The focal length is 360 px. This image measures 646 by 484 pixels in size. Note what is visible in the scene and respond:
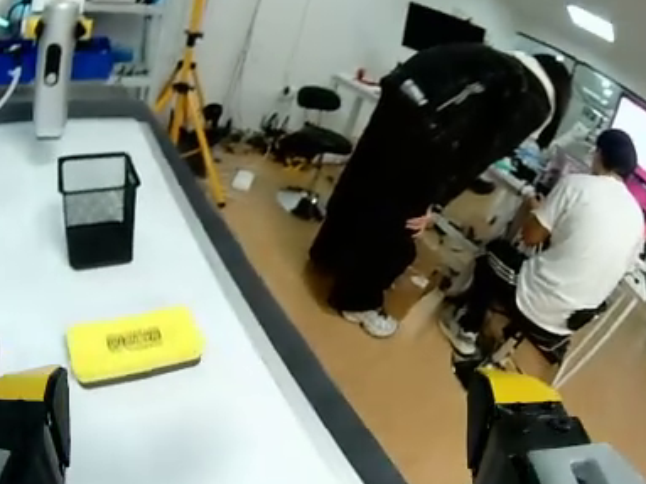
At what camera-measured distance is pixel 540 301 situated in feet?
3.57

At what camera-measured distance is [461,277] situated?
1.82 metres

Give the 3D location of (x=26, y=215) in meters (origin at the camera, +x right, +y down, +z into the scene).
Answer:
(-0.354, -0.028, 0.318)

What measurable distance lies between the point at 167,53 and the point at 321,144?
1.27 meters

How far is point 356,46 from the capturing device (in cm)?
296.3

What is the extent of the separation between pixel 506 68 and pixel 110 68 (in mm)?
1818

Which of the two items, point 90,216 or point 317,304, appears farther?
point 317,304

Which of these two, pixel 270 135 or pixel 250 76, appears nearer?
pixel 250 76

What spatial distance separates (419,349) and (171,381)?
1.45 metres

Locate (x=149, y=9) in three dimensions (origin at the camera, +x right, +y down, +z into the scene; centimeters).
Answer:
(-85.7, -120.7, 138.6)

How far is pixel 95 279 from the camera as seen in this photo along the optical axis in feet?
0.98

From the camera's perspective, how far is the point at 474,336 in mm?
1552

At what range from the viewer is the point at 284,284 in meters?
1.60

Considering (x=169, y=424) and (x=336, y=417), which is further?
(x=336, y=417)

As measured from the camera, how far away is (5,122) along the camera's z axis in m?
0.45

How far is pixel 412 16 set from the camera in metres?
2.12

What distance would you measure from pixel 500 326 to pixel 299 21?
2.63 meters

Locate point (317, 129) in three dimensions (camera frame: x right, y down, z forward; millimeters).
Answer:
(-20, -666, 2036)

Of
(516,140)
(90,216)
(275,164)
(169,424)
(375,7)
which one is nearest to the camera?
(169,424)

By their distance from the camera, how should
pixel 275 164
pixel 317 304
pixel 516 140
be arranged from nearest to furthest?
pixel 516 140 < pixel 317 304 < pixel 275 164

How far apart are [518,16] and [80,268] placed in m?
6.37

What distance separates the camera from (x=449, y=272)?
1986 millimetres

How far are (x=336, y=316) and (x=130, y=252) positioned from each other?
4.201ft
